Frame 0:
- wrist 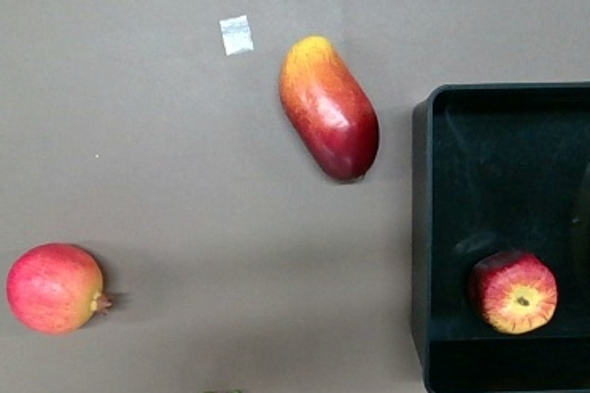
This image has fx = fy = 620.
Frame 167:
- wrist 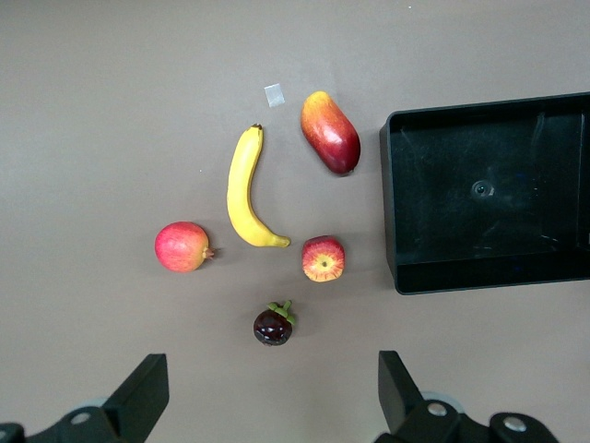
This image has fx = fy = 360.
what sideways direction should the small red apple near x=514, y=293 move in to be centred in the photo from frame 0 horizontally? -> Left.
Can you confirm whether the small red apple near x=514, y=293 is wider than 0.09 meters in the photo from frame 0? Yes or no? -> No.
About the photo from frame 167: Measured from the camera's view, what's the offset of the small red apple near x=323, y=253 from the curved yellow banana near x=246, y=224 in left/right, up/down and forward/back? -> 0.113 meters to the right / 0.043 meters down / 0.023 meters back.
